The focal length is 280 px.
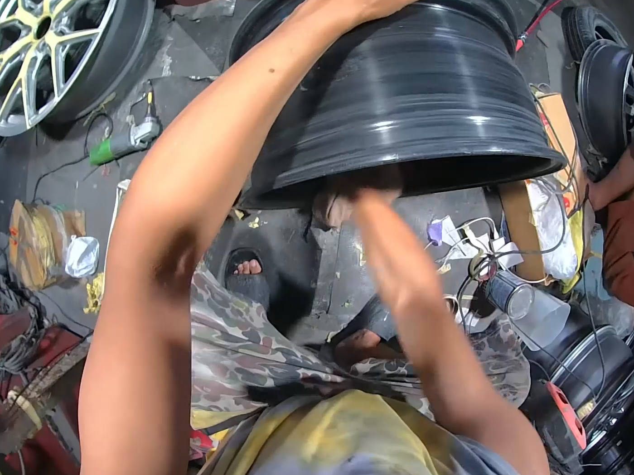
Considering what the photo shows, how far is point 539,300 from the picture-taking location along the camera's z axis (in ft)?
1.81

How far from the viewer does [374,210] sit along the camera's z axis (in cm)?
38.1

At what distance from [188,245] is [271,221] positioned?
1.595 feet

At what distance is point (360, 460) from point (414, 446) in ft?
0.17

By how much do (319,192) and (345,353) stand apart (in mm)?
380

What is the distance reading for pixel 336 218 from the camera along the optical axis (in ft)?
1.91

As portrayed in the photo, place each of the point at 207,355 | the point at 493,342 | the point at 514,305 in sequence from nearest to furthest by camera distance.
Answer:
the point at 207,355 < the point at 493,342 < the point at 514,305

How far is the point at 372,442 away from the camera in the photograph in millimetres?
173

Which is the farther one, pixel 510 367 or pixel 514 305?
pixel 514 305

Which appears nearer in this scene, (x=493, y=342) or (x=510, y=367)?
(x=510, y=367)

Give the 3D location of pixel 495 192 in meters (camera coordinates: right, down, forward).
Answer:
(0.486, -0.125, 0.638)

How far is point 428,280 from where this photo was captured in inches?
12.84

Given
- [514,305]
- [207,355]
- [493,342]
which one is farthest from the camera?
[514,305]

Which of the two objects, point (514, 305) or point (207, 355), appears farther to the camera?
point (514, 305)

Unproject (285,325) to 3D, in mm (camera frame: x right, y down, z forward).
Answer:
(-85, 236, 721)

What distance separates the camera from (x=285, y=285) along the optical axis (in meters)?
0.68

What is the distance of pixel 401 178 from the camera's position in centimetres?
54.4

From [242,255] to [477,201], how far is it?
626 mm

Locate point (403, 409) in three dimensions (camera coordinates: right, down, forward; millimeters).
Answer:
(95, 188, 253)

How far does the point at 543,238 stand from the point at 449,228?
0.867 feet

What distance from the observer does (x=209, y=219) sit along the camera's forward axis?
0.18 meters

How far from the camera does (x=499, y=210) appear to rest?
64.0cm

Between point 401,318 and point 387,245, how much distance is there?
97 mm
